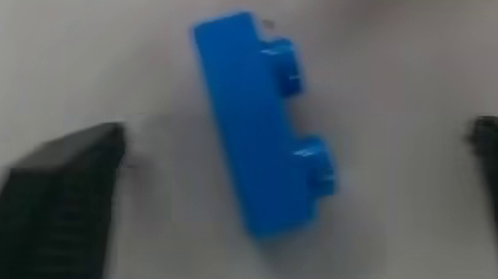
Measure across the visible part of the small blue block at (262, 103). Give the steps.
Real size ≈ 3.2 cm
Endpoints: (236, 14), (298, 227)
Size in the image = sqrt((298 - 236)^2 + (227 - 14)^2) = 222 px
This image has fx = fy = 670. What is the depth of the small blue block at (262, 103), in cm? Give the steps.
Distance = focal length * real size / size in the image = 670 * 3.2 / 222 = 9.7 cm
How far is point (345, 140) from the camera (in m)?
0.104
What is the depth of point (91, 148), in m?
0.089
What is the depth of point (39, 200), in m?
0.071
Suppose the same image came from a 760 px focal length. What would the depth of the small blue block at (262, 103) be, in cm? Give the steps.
Distance = focal length * real size / size in the image = 760 * 3.2 / 222 = 11.0 cm
